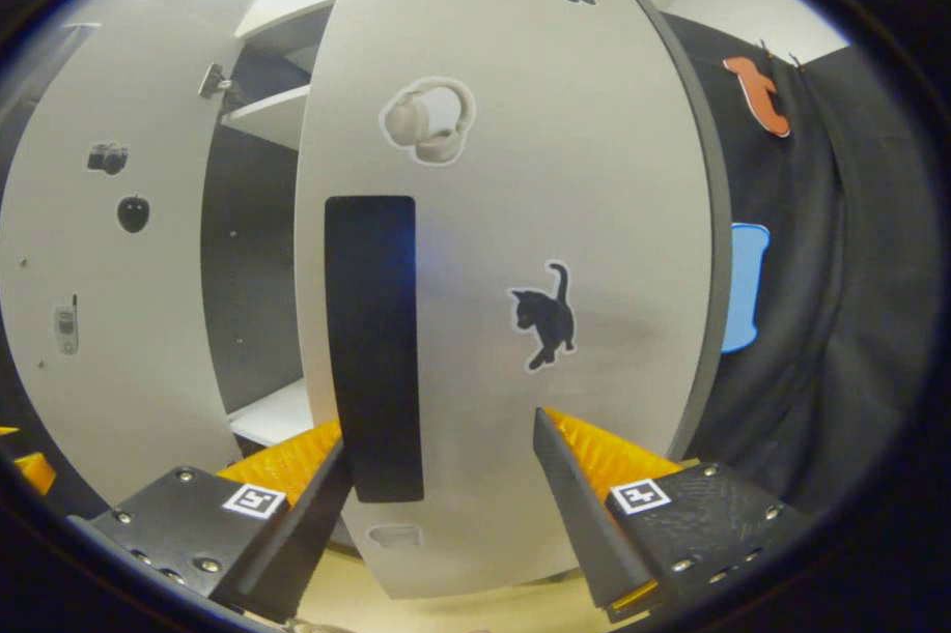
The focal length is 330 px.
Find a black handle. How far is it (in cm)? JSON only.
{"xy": [371, 344], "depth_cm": 11.1}
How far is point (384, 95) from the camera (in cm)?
14.0
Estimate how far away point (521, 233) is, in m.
0.15
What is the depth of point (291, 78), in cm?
40.8
